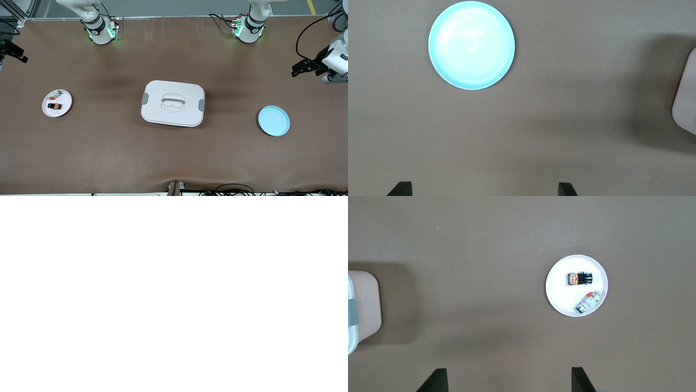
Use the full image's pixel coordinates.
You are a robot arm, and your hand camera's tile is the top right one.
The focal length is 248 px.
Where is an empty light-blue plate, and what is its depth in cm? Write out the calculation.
Position in the image: (472, 45)
Endpoints: (471, 1), (471, 89)
Size in pixels = 89 - 1 = 88 px
True size ≈ 18.7 cm
Distance = focal length * true size / size in pixels = 248 * 18.7 / 88 = 52.7 cm
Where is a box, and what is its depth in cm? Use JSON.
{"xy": [692, 100], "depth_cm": 47.7}
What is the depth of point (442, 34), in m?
0.540
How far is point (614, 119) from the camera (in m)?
0.568
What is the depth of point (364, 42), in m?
0.561
